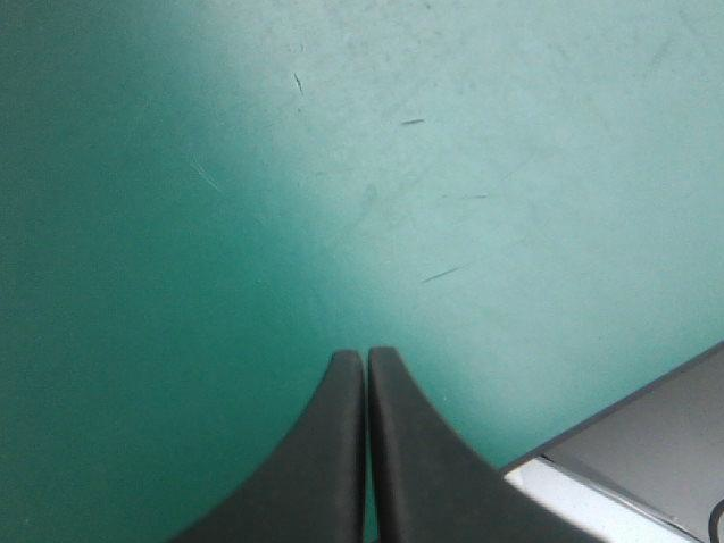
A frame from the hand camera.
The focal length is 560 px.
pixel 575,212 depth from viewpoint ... 21 centimeters
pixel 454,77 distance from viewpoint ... 22 centimeters
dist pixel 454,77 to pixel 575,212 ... 7 centimeters
